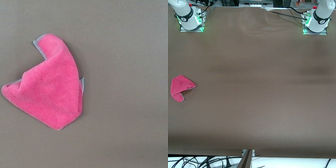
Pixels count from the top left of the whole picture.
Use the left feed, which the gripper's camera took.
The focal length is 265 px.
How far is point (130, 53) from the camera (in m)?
0.553
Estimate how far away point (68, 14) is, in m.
0.531
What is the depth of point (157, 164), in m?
0.622
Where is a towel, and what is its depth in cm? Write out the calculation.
Location: (46, 84)
Edges: (31, 116), (72, 55)
Size in pixels = √((72 − 31)² + (116 − 55)²) = 73 px
True size ≈ 15.6 cm
Distance from the camera = focal length × true size ÷ size in pixels = 265 × 15.6 ÷ 73 = 56.6 cm
